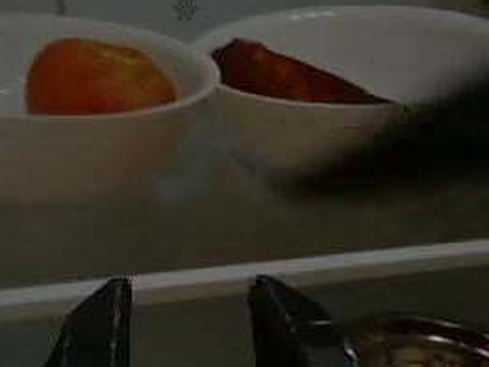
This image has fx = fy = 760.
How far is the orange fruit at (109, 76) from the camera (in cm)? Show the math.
Physical size ≈ 5.9 cm
Opposite edges: (26, 76), (165, 76)
Size in pixels = 165 − 26 = 139 px
Distance from the camera = focal length × physical size ÷ size in pixels = 760 × 5.9 ÷ 139 = 32.3 cm
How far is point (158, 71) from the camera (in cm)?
32.9
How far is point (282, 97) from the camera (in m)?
0.375
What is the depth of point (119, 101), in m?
0.303
